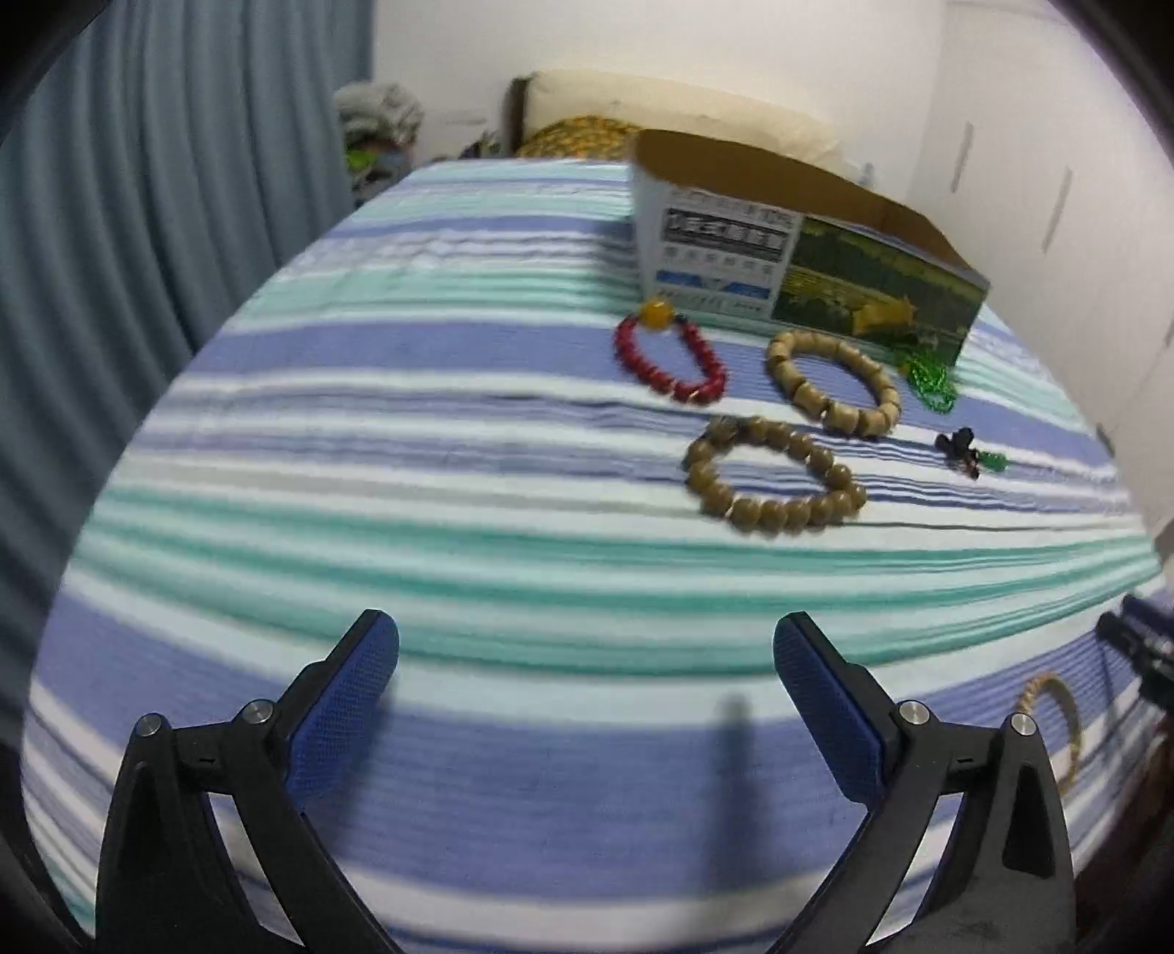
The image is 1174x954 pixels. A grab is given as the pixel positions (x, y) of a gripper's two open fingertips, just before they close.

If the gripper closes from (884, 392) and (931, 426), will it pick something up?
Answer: No

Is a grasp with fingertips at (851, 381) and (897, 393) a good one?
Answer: Yes

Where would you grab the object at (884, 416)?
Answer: [[859, 398], [911, 433]]

